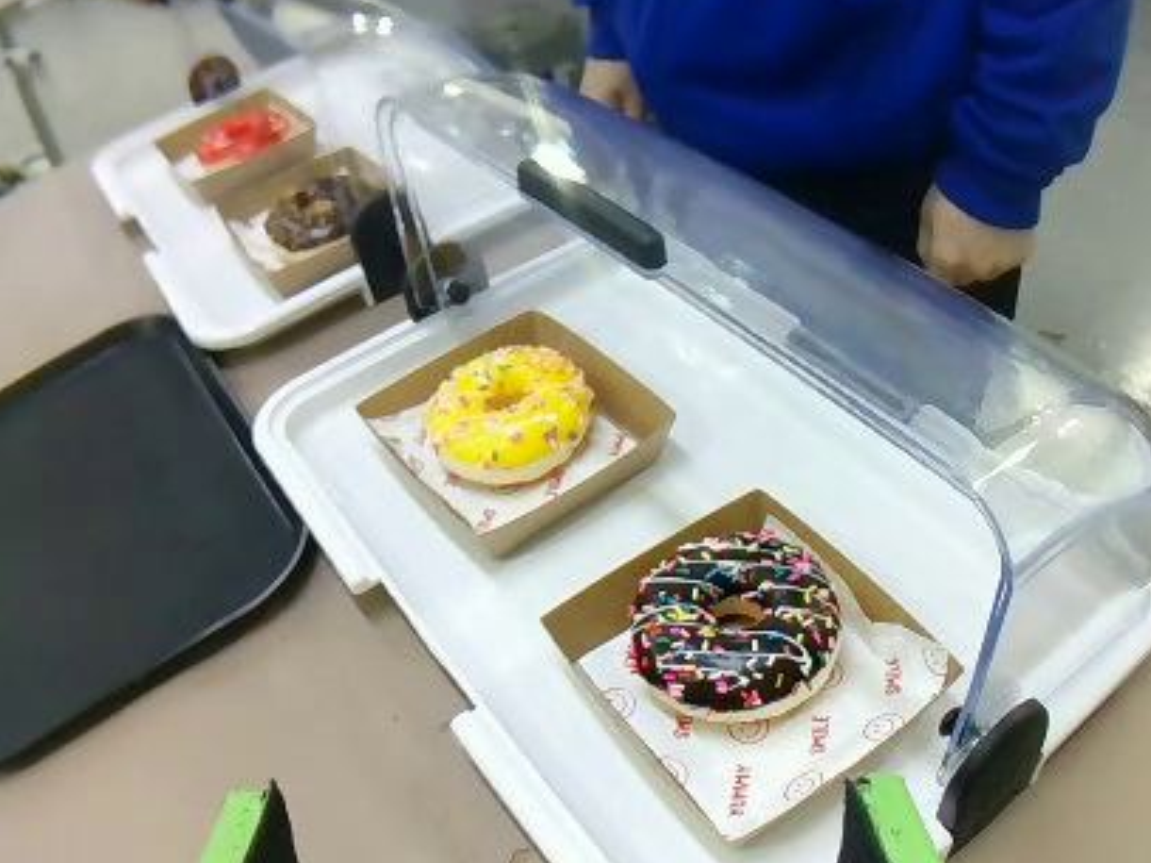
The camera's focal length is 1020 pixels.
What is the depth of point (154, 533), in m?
0.570
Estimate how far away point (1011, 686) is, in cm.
35.2
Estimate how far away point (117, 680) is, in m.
0.497
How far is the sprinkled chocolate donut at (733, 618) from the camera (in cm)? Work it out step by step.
Actual span ≈ 8.9 cm
Edge pixels: (634, 623), (838, 623)
Span in pixels = 838 − 634 = 204 px
Distance = focal length × actual span ÷ span in pixels = 1020 × 8.9 ÷ 204 = 44.5 cm
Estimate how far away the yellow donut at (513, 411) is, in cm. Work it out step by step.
Actual span ≈ 9.0 cm
Edge pixels: (437, 452), (584, 378)
Span in pixels = √((584 − 437)² + (452 − 378)²) = 165 px
Distance = focal length × actual span ÷ span in pixels = 1020 × 9.0 ÷ 165 = 55.6 cm
